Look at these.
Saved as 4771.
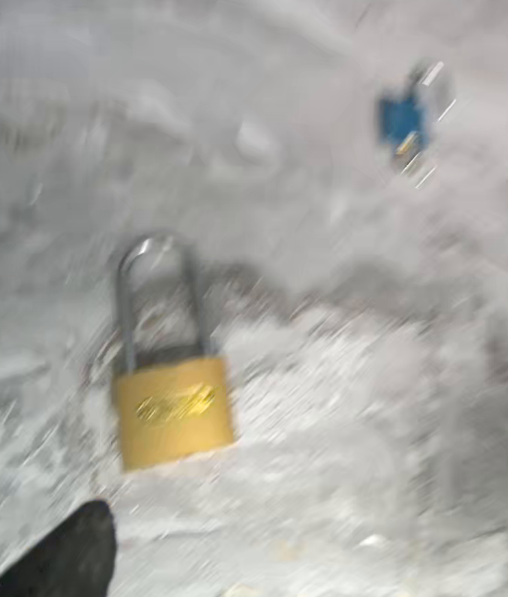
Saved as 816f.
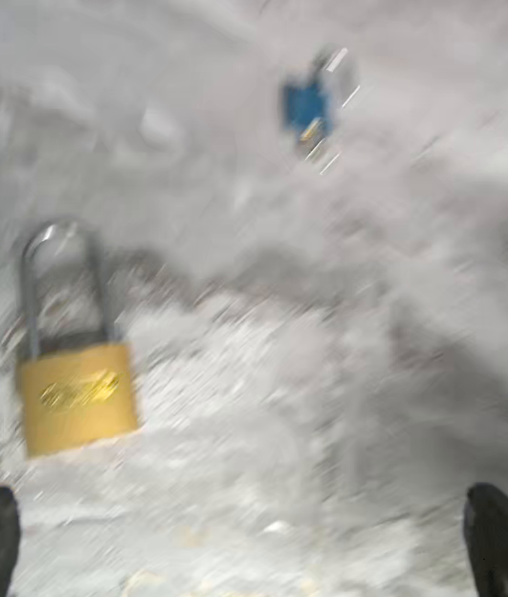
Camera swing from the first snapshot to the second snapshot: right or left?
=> right
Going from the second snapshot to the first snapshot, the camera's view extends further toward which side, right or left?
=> left
